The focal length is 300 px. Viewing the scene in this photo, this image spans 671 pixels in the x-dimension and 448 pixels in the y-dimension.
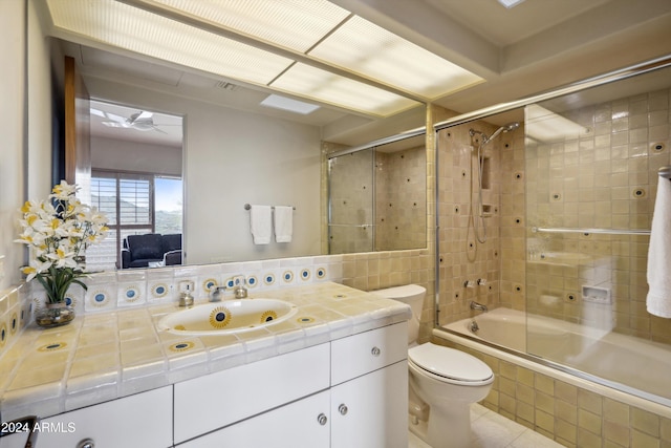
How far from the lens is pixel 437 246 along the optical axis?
2.39 metres

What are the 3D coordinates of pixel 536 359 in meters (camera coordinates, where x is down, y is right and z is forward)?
(0.84, 1.25, 1.85)

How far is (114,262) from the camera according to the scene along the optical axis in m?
1.27

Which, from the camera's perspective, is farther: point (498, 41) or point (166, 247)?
point (498, 41)

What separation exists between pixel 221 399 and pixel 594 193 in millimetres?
2821

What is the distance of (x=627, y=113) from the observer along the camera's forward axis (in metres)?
2.14

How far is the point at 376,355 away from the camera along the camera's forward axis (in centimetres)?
124

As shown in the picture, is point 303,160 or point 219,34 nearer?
point 219,34

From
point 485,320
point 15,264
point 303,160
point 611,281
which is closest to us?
point 15,264

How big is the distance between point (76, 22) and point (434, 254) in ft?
7.96

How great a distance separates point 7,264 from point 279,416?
960 millimetres

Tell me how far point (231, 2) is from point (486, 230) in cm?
269

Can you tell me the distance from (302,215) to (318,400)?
1.01m

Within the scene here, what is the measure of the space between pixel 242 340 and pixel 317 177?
1141 mm

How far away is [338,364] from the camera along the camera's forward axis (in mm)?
1118

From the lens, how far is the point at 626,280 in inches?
85.0

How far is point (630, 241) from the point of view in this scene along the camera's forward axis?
2145 millimetres

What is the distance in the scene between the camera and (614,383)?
1576 millimetres

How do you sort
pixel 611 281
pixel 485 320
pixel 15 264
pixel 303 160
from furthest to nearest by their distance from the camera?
pixel 485 320
pixel 611 281
pixel 303 160
pixel 15 264

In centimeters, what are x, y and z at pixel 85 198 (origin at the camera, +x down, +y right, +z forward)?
(-10, -103, 123)

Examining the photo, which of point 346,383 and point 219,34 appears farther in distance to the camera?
point 219,34

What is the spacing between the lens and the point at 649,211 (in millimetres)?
2047

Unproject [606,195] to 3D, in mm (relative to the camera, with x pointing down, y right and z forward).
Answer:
(-213, 2042, 2238)
